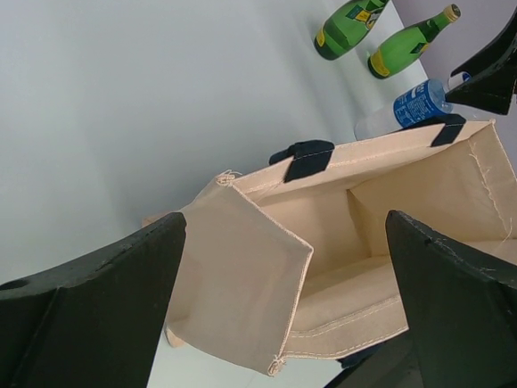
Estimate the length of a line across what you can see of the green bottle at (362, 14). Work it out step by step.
True span ≈ 5.6 cm
Edges: (349, 1), (373, 25)
Span in pixels = √((373 − 349)² + (25 − 1)²) = 34 px
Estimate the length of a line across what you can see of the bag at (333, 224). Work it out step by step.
True span ≈ 14.4 cm
Edges: (303, 145), (378, 342)
Span in pixels = √((378 − 303)² + (342 − 145)²) = 211 px
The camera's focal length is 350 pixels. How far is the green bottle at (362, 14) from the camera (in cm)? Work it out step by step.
Distance = focal length × true span / span in pixels = 350 × 5.6 / 34 = 57.6 cm
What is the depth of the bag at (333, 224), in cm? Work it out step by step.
Distance = focal length × true span / span in pixels = 350 × 14.4 / 211 = 23.9 cm
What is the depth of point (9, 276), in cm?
33.3
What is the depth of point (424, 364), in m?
0.109
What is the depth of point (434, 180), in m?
0.439
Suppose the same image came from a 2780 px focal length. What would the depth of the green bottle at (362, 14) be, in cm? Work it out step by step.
Distance = focal length × true span / span in pixels = 2780 × 5.6 / 34 = 457.9 cm
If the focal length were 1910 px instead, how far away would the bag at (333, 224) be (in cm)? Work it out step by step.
Distance = focal length × true span / span in pixels = 1910 × 14.4 / 211 = 130.4 cm
